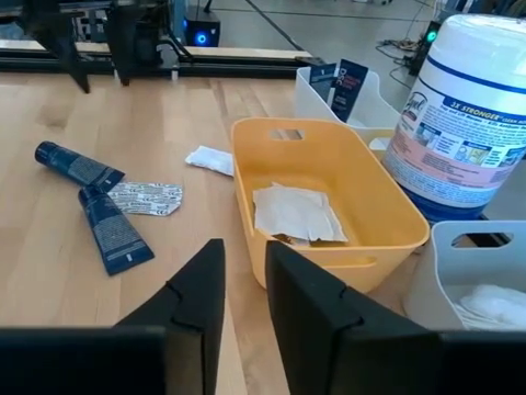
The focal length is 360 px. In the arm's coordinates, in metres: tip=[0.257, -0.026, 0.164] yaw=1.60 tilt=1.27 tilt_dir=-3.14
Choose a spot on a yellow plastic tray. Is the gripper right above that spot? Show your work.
Yellow plastic tray: pixel (324, 162)
Where the gripper would land: below the image
Gap right in the image ≈ 0.133 m
Gap up in the image ≈ 0.292 m
Image right, in the arm's axes = (cos(yaw), sin(yaw)) = (cos(1.60), sin(1.60)) = (-0.029, 1.000)
Image up, in the arm's axes = (-sin(yaw), cos(yaw)) = (-1.000, -0.029)
Move = gap right × image right + gap up × image up = 0.133 × (-0.029, 1.000) + 0.292 × (-1.000, -0.029) = (-0.296, 0.125) m
Goal = tip + move = (0.257, -0.026) + (-0.296, 0.125) = (-0.039, 0.099) m
Distance to move = √((-0.296)² + 0.125²) = 0.321 m
Lined up (within 0.02 m)? 0.321 ≥ 0.02, so no
